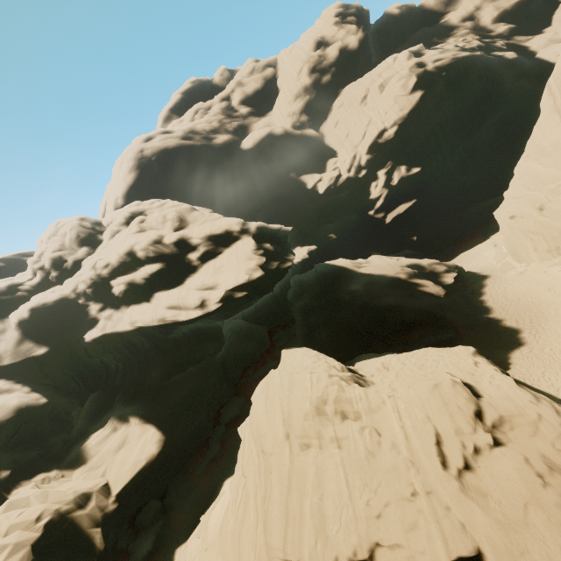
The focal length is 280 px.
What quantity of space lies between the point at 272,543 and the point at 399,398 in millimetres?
7629

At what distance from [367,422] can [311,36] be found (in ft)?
317

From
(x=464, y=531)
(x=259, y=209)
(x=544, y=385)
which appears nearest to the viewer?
(x=464, y=531)

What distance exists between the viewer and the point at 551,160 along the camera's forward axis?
29.3 metres

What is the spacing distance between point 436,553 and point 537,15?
357 feet

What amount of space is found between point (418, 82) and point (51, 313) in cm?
7031

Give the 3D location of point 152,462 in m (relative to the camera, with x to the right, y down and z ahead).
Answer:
(-9.60, 13.60, 20.97)

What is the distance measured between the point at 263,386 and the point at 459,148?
2564 inches

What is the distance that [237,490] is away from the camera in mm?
15477

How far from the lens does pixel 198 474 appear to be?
22.8 meters

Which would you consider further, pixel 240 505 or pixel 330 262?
pixel 330 262

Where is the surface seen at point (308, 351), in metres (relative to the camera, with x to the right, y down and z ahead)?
(1.94, 5.01, 19.69)

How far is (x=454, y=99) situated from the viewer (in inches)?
2199

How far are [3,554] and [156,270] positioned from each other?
1944cm

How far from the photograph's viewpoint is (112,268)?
93.2ft

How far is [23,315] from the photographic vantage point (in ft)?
91.3

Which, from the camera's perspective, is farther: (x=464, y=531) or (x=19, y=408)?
(x=19, y=408)

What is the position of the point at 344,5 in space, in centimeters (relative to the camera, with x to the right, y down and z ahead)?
(1776, -7574, 7731)

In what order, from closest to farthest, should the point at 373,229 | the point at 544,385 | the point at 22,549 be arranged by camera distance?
the point at 22,549 → the point at 544,385 → the point at 373,229

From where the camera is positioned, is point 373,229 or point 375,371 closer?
point 375,371

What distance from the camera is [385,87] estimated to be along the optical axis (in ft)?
189

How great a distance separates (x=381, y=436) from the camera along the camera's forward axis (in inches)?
470

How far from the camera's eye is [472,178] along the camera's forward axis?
185 feet
